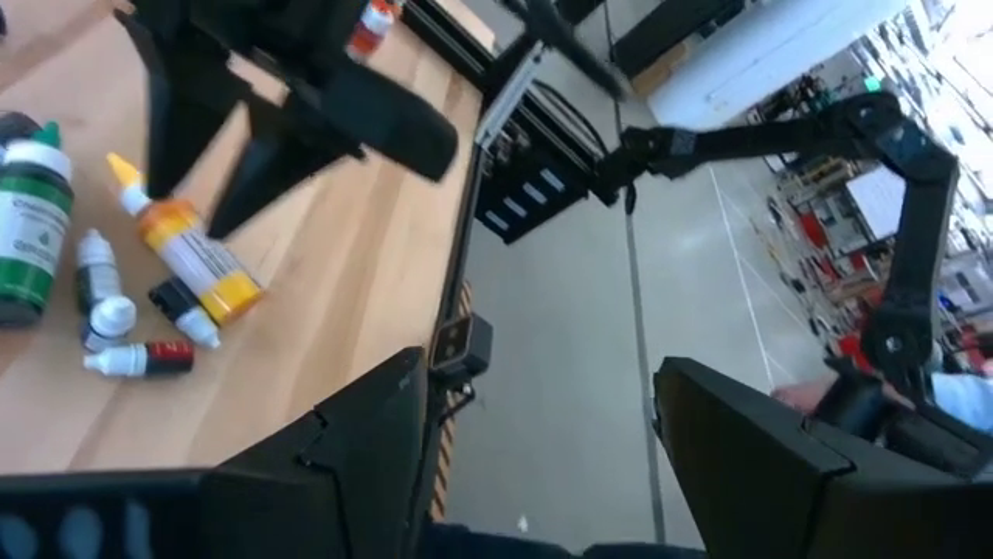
The distance from the fingertips to the orange-and-yellow bottle located at column 202, row 263 is 26.5 centimeters.
The forward offset of the green bottle located at column 36, row 171 from the gripper's fingertips along the gripper's axis is 16.1 centimeters.
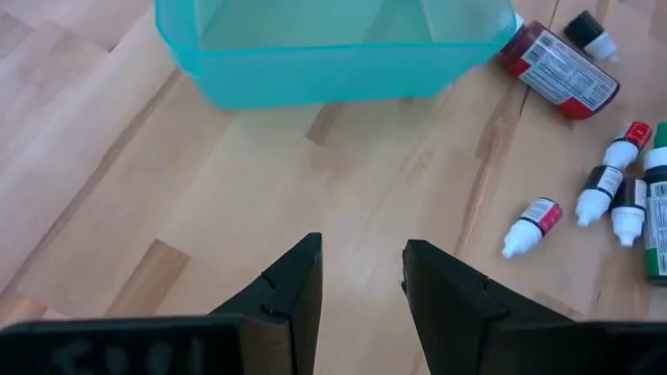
The distance from the fingertips to the translucent teal tray located at column 269, row 52 is 10.9 centimeters.
The forward offset of the red bottle located at column 536, row 56 from the gripper's fingertips along the gripper's axis is 15.7 centimeters.
